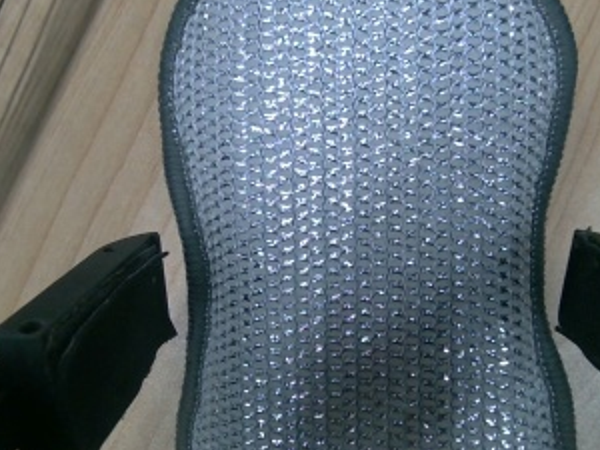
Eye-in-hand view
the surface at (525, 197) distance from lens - 3.8 in
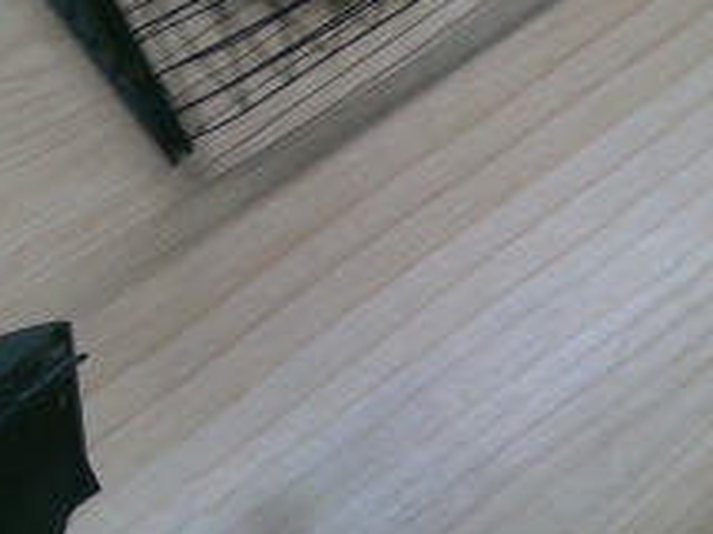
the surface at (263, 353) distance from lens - 6.2 in
